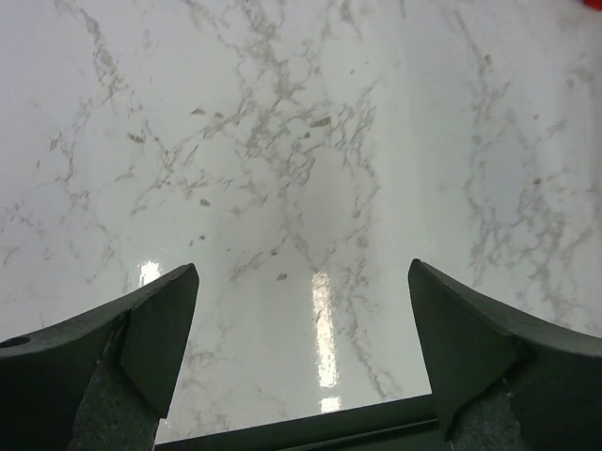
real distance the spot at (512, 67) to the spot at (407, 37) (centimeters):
15
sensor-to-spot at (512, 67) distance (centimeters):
46
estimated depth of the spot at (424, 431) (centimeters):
39
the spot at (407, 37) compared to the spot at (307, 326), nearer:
spot at (307, 326)
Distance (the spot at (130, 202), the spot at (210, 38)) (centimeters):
19
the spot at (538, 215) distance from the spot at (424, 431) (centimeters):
29
